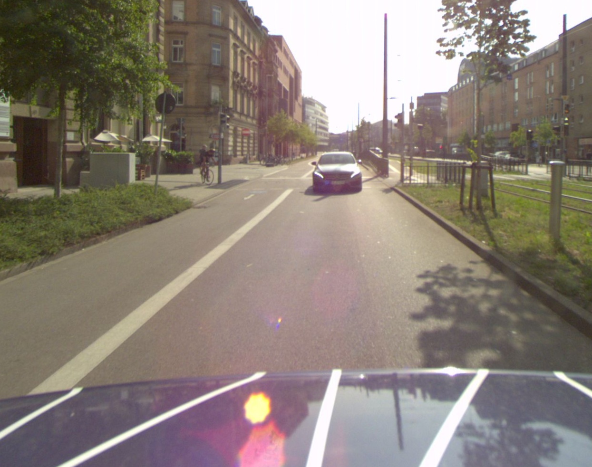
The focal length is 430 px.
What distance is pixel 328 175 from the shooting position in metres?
15.2

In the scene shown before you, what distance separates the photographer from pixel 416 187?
1628cm

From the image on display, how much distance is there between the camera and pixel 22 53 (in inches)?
352

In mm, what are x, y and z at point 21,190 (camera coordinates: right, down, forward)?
(-9375, -1613, 15939)

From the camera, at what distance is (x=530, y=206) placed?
11691mm

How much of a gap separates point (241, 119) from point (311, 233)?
36715 millimetres

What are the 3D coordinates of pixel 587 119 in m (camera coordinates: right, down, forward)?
(39.84, -15.11, 53.54)

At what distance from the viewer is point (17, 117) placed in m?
14.9

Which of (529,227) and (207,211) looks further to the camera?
(207,211)

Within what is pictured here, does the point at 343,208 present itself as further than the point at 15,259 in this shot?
Yes

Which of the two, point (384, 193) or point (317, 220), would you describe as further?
point (384, 193)

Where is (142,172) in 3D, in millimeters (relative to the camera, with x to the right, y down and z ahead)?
(-6955, -2935, 20576)

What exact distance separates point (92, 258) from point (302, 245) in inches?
136

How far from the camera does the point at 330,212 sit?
11.4 meters

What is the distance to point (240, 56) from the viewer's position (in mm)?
42353

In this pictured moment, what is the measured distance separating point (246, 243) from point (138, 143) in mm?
17608

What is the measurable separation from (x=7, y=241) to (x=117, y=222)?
2.54 m

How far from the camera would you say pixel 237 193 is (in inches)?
673

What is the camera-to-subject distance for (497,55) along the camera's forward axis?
8.41 meters

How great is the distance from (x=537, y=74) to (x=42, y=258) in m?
81.3

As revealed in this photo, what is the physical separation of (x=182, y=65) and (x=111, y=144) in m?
20.0

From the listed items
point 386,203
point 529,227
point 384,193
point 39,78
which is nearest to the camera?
point 529,227

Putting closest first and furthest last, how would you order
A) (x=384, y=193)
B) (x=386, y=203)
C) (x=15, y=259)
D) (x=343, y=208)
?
(x=15, y=259)
(x=343, y=208)
(x=386, y=203)
(x=384, y=193)
